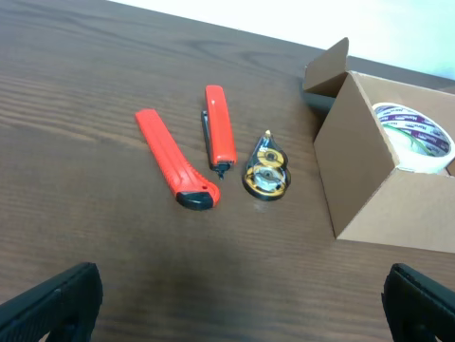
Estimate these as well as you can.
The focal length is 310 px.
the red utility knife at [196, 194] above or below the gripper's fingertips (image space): above
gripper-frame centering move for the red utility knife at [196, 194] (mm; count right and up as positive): [-37, -62]
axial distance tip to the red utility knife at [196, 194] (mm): 158
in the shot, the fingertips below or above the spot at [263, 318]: above
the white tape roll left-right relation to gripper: right
